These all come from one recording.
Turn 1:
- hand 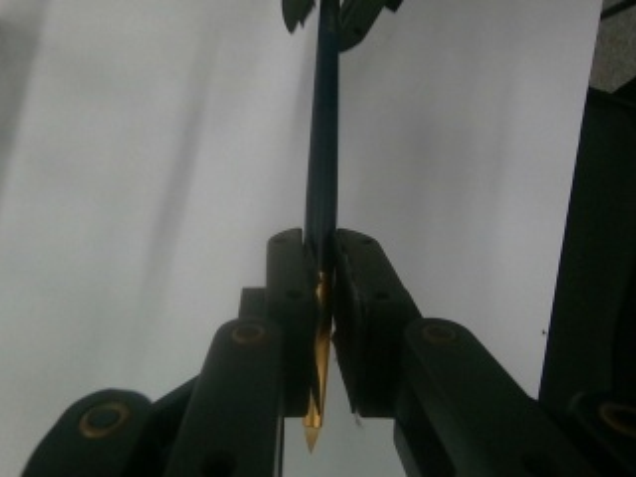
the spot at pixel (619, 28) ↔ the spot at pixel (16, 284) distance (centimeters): 131
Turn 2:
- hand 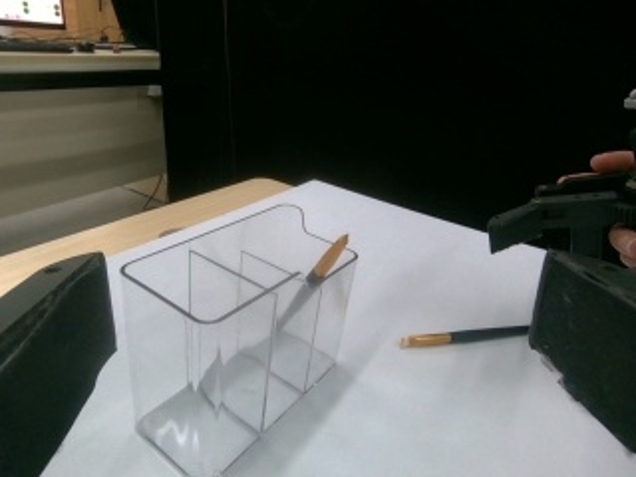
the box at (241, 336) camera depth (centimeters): 18
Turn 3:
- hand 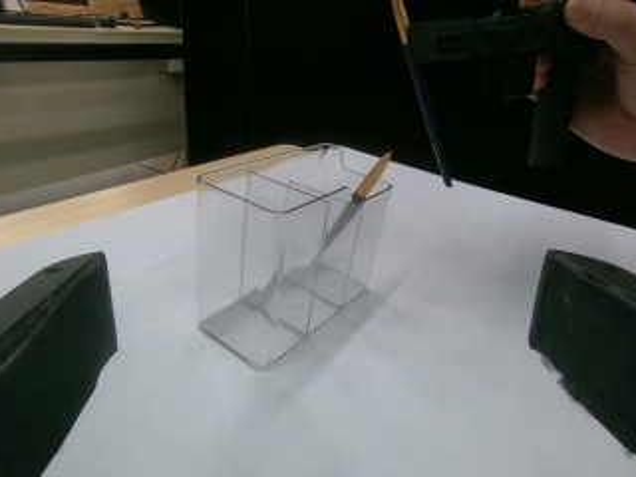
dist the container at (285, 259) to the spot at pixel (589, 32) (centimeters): 23
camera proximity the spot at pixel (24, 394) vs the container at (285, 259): spot at pixel (24, 394)
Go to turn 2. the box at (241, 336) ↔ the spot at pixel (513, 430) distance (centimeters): 19
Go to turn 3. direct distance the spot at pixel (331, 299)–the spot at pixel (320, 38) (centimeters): 121
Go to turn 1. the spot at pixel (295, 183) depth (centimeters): 19
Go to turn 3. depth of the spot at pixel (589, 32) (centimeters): 27
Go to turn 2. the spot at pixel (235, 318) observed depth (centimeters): 17
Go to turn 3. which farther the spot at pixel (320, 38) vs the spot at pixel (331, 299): spot at pixel (320, 38)
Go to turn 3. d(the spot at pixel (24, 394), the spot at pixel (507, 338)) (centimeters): 31
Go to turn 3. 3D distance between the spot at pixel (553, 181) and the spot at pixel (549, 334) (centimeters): 116
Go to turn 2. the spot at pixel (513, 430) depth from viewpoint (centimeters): 27
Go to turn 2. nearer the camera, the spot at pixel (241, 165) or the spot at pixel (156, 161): spot at pixel (241, 165)
